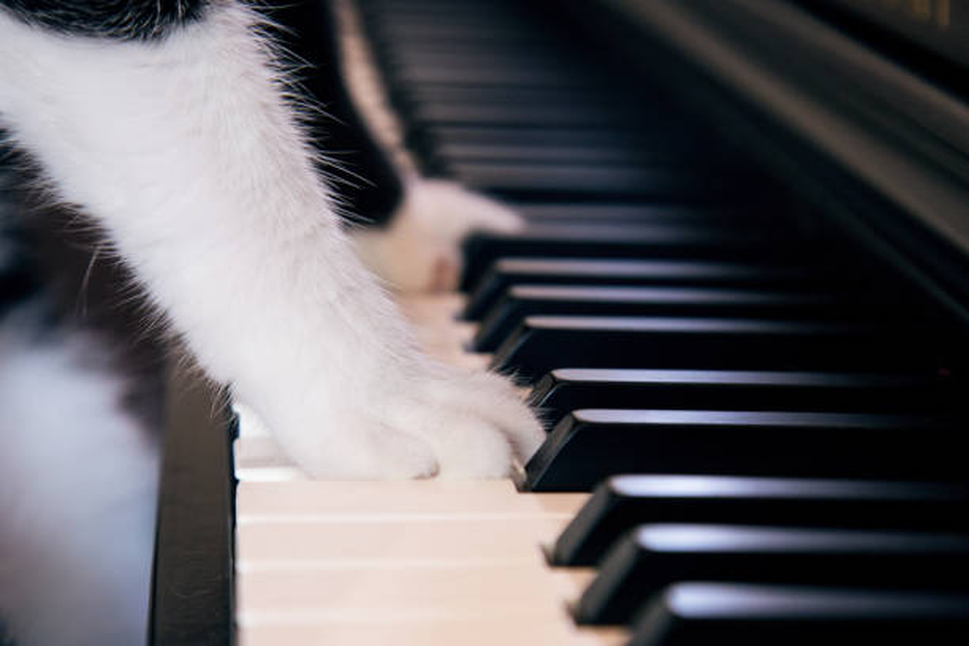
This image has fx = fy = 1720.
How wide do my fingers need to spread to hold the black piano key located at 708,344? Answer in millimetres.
9 mm.

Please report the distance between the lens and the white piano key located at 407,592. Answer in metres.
0.259 m.

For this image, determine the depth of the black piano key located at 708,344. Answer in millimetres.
336 mm.

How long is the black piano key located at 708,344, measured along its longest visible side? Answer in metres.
0.084 m.

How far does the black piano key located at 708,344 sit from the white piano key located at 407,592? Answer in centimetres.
10.2 cm.

